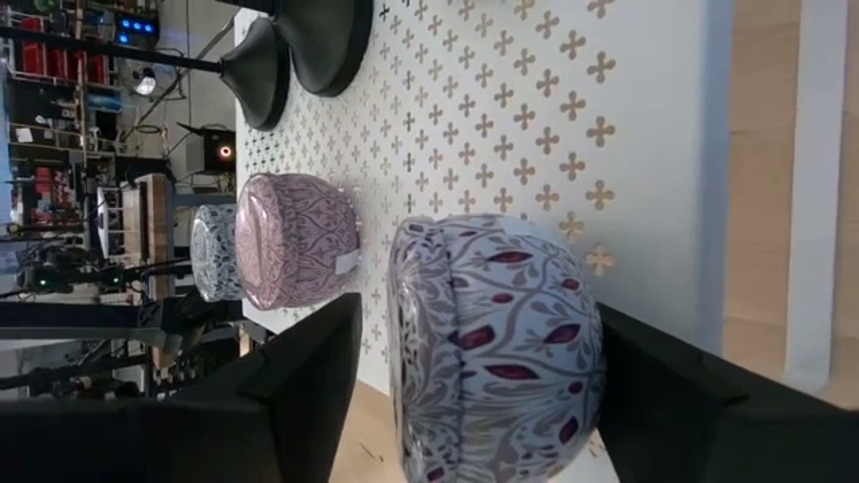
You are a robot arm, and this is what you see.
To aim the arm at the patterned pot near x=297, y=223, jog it 63 millimetres to the left and 0 millimetres up.
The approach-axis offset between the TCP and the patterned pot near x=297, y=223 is 70 millimetres.
